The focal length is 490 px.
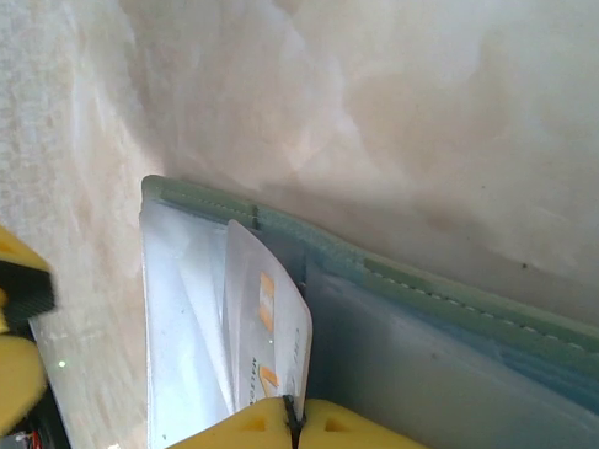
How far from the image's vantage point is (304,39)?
10.6 centimetres

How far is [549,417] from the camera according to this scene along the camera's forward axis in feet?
0.223

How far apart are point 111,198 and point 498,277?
0.178m

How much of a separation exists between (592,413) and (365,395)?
43 millimetres

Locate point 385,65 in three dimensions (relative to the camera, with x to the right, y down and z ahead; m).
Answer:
(0.016, -0.029, 0.091)

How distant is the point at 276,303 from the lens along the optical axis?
10.1 centimetres

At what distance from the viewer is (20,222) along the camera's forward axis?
38.1 cm

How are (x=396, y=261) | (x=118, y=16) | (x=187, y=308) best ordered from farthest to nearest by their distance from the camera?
(x=118, y=16) → (x=187, y=308) → (x=396, y=261)

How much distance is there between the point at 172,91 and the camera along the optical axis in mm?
156

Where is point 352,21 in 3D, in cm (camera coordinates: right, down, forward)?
(1.0, -3.9, 9.5)

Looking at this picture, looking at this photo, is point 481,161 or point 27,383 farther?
point 27,383

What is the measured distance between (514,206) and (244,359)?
74 mm

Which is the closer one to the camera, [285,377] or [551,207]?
[551,207]

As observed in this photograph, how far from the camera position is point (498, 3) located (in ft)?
0.241

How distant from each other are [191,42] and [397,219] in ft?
0.291

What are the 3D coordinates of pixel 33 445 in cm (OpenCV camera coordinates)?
(-22.7, 18.9, 39.9)

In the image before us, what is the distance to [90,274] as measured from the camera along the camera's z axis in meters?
0.250

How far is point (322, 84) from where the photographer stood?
104 millimetres

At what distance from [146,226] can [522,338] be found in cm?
12.3

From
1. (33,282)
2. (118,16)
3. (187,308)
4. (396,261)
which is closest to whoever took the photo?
(396,261)

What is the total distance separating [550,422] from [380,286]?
1.44 inches

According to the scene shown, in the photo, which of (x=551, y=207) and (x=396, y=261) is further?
(x=396, y=261)

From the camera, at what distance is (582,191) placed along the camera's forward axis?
6.7 centimetres
